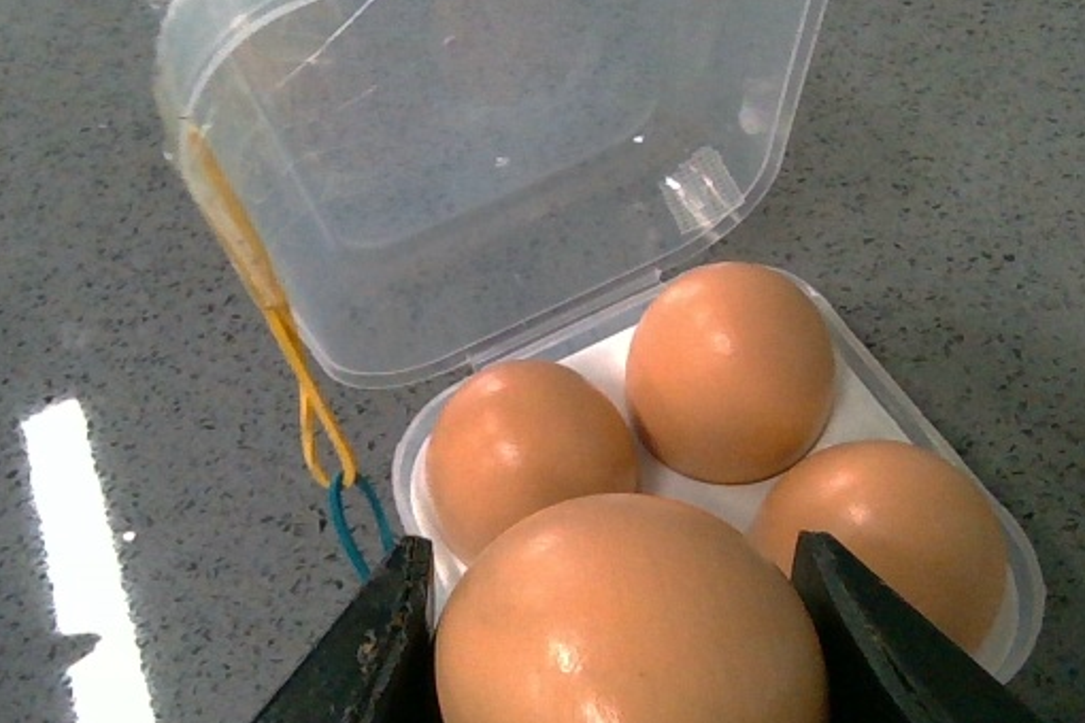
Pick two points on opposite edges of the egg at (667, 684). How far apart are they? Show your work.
Real size ≈ 3.7 cm
Endpoints: (437, 684), (824, 684)
Apparent size = 824 - 437 = 387 px
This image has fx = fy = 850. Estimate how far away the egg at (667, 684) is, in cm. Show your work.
Depth = focal length × real size / apparent size = 850 × 3.7 / 387 = 8.1 cm
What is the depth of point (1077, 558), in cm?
18.0
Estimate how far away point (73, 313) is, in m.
0.26
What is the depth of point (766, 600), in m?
0.08
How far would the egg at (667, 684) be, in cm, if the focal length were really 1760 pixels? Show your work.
Depth = focal length × real size / apparent size = 1760 × 3.7 / 387 = 16.8 cm
